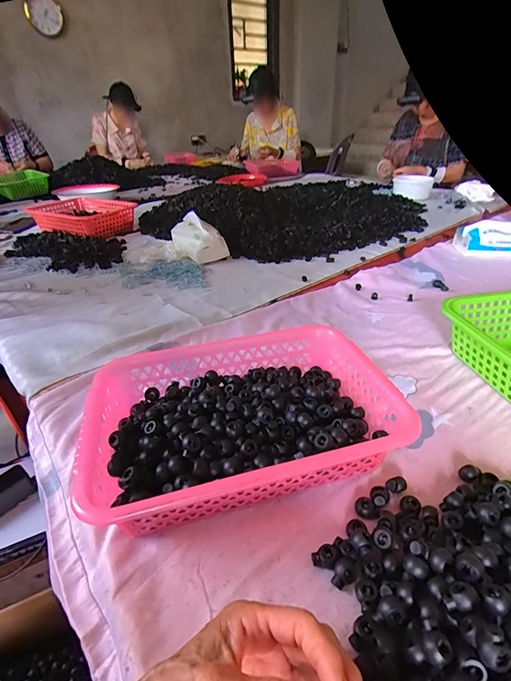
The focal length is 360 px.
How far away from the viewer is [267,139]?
7.352 feet

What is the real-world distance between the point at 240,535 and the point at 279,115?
232.6cm

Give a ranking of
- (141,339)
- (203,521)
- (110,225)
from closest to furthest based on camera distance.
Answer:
(203,521), (141,339), (110,225)

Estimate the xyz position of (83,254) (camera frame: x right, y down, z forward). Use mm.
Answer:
(-414, -206, 875)

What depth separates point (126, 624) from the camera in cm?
26.7

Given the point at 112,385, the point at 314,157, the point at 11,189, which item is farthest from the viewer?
the point at 314,157

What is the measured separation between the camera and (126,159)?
7.936 feet

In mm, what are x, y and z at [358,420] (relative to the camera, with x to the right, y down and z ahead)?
(109, 84, 384)

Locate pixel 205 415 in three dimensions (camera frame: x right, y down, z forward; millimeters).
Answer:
(-52, 79, 380)

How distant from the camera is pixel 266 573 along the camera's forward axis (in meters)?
0.30

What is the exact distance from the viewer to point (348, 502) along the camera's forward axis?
34.7 cm

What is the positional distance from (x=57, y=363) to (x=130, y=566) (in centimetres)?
36.2

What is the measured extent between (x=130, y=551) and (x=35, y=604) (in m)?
0.44

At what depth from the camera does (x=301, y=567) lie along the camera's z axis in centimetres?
30.0

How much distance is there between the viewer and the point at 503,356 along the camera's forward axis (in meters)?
0.44

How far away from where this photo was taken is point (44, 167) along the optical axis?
2211 mm

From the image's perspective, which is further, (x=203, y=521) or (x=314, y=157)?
(x=314, y=157)

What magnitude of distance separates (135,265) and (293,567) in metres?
0.75

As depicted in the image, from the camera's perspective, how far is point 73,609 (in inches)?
11.64

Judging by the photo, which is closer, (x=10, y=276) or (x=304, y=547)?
(x=304, y=547)

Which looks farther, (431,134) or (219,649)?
(431,134)

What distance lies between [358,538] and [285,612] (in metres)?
0.10

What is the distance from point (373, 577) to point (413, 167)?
6.033ft
